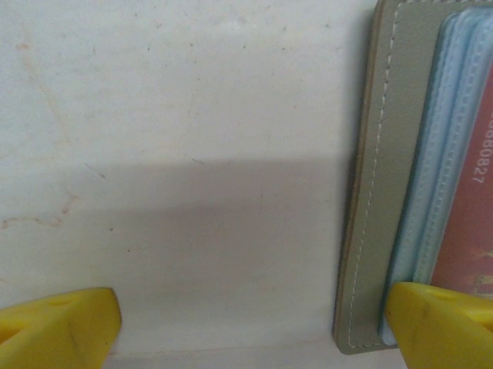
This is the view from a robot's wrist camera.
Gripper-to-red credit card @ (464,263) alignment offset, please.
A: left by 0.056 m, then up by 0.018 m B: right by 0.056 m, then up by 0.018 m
B
